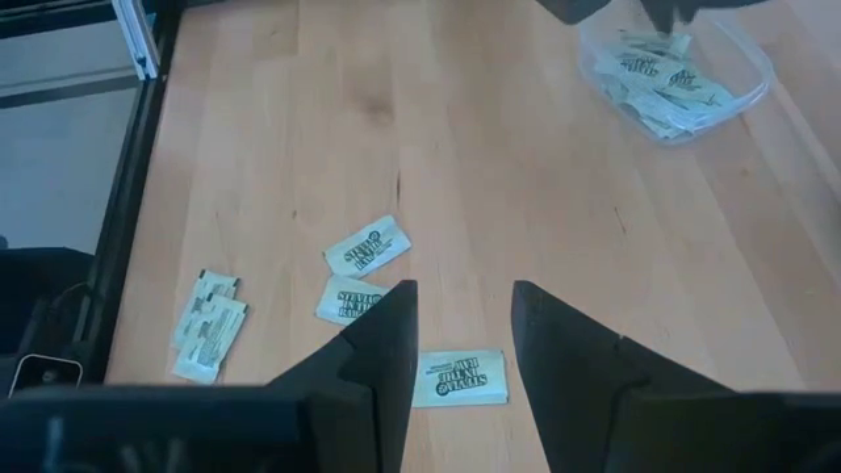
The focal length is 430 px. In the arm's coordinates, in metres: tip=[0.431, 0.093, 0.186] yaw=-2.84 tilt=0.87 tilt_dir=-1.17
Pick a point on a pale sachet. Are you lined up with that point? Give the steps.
Pale sachet: at (460, 380)
Going straight down, the gripper lands at: (468, 407)
Gap right in the image ≈ -0.004 m
Gap up in the image ≈ 0.017 m
Image right, in the arm's axes = (cos(yaw), sin(yaw)) = (cos(-2.84), sin(-2.84)) = (-0.955, -0.297)
Image up, in the arm's axes = (-sin(yaw), cos(yaw)) = (0.297, -0.955)
Move = gap right × image right + gap up × image up = -0.004 × (-0.955, -0.297) + 0.017 × (0.297, -0.955) = (0.009, -0.015) m
Target = tip + move = (0.431, 0.093) + (0.009, -0.015) = (0.440, 0.078) m
Length of the move = √(0.009² + (-0.015)²) = 0.017 m
Lined up (within 0.02 m)? 0.017 < 0.02, so yes
